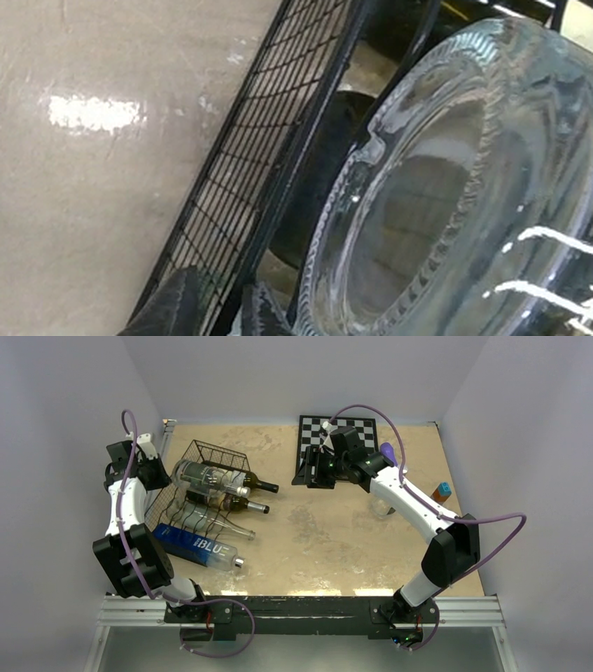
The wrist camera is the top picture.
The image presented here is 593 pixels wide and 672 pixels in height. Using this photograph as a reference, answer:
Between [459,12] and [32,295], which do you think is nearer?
[459,12]

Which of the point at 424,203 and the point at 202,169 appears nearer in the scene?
the point at 424,203

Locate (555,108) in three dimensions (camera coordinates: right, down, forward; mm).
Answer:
(46, -11, 117)

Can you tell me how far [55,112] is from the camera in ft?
0.885

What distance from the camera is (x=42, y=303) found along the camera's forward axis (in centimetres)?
27.1

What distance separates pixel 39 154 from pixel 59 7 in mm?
64

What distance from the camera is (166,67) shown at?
10.98 inches

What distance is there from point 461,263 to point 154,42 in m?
0.199

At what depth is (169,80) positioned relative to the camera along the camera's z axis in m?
0.280

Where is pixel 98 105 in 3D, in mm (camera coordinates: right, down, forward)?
(-87, -27, 273)

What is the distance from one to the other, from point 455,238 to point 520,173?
0.053 ft

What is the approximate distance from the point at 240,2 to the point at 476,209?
19.5 centimetres

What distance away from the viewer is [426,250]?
13.8cm

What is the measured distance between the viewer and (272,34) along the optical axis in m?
0.285

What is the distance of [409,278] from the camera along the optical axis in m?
0.139

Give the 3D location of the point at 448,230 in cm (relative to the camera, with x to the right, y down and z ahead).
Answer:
(2.8, 1.2, 12.2)

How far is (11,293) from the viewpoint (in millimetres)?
268

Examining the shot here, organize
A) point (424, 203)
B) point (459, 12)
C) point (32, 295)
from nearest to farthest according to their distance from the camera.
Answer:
point (424, 203), point (459, 12), point (32, 295)

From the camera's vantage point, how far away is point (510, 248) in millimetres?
114

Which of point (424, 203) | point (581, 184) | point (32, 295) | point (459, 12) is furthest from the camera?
point (32, 295)

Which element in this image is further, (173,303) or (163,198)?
(163,198)

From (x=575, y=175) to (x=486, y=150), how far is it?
16mm

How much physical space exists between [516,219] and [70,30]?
218mm
